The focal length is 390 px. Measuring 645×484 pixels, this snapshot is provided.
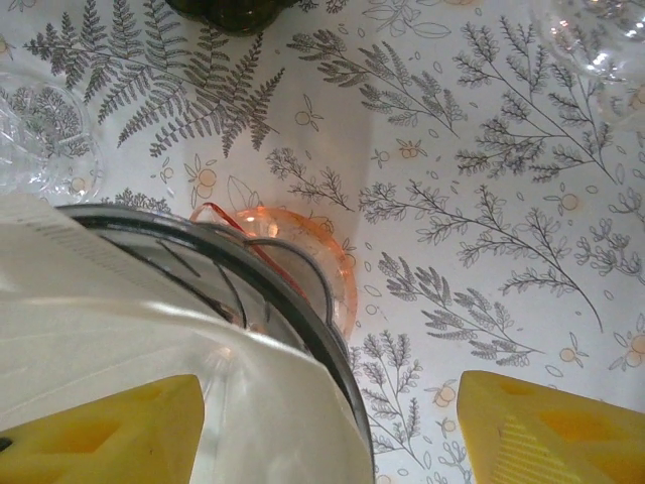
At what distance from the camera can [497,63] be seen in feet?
0.719

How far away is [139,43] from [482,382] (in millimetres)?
255

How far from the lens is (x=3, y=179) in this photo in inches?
9.65

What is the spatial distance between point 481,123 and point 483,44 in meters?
0.043

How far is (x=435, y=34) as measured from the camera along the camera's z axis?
22.0 cm

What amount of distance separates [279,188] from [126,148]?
98mm

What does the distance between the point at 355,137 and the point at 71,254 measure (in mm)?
179

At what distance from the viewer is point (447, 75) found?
22.1 cm

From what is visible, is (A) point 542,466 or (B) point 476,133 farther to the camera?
(B) point 476,133

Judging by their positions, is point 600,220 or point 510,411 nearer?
point 510,411

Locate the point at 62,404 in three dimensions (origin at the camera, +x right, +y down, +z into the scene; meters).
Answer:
(-0.073, 0.045, 0.108)

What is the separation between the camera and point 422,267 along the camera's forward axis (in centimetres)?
23.2

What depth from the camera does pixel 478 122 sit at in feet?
0.730

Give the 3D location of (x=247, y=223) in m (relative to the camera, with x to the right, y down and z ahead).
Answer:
(-0.047, -0.011, 0.235)

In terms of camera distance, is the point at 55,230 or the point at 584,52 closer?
the point at 55,230

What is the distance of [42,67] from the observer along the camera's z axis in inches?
9.35

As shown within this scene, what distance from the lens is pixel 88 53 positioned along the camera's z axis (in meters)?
0.235
